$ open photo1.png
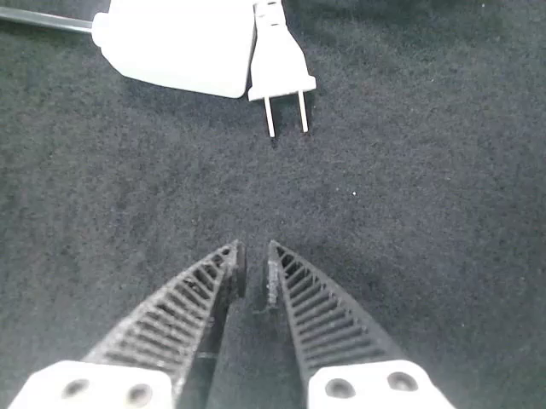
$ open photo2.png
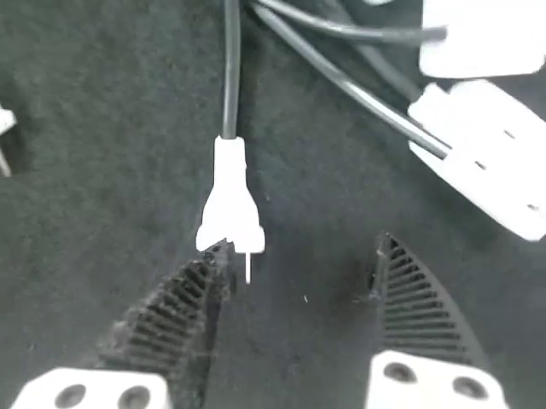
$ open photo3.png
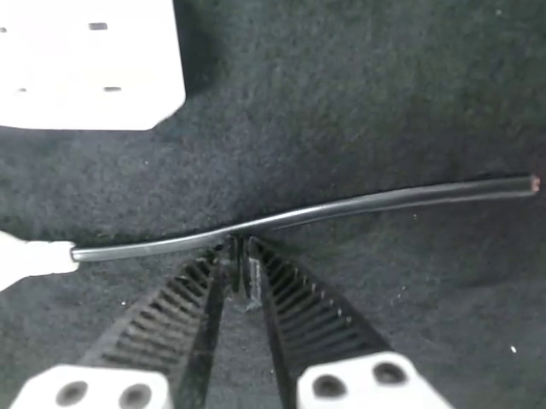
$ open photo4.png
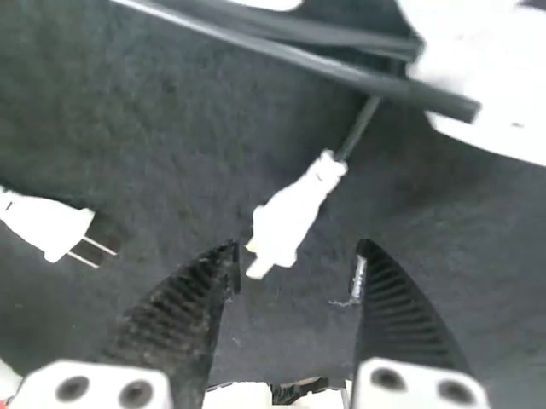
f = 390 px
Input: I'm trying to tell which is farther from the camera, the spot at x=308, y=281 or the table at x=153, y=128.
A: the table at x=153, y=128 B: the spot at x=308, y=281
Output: B
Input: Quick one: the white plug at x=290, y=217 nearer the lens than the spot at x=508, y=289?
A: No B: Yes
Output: B
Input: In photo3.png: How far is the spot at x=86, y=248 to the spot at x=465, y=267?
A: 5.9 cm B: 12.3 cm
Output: B
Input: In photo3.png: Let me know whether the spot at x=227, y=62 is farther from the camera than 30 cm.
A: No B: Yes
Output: A
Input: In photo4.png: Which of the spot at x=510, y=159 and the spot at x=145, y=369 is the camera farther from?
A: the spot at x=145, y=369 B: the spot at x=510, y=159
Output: B
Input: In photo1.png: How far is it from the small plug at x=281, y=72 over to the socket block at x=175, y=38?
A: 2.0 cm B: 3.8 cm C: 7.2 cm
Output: B
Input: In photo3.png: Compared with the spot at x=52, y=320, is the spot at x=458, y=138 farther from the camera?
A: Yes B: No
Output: B
